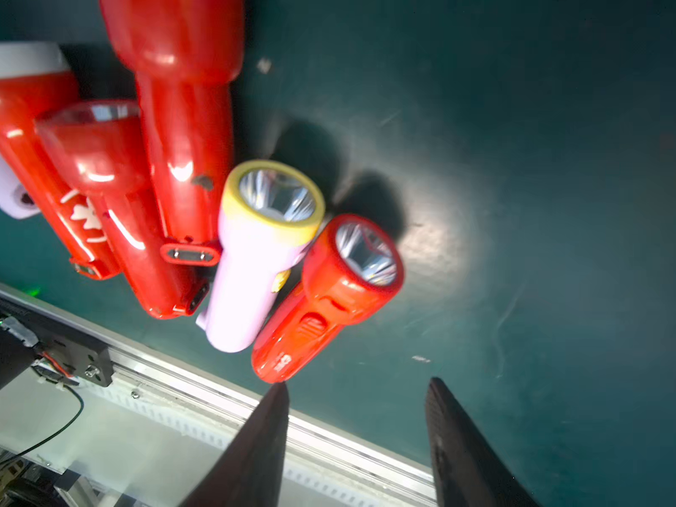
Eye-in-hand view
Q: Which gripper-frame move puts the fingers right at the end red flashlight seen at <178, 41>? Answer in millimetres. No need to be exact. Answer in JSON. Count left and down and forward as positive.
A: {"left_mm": 62, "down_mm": -102, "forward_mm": 51}
